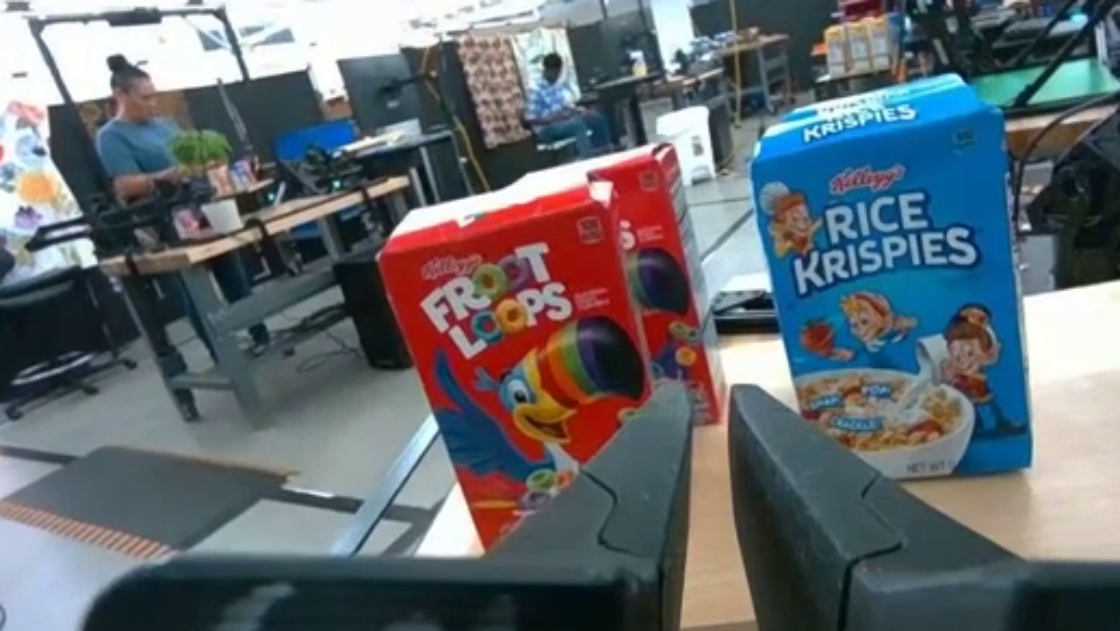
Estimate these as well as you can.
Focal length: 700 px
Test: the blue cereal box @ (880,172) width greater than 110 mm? no
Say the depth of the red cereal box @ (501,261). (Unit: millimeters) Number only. 213
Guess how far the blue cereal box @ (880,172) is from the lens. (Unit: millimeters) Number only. 210
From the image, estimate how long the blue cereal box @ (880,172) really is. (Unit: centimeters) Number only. 13
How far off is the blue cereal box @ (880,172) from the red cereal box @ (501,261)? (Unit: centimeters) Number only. 12
